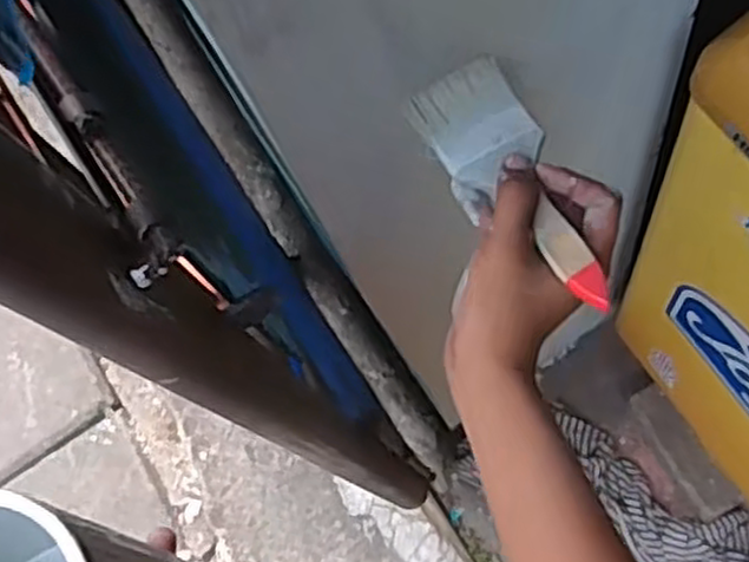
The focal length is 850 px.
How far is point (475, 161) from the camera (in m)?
0.477
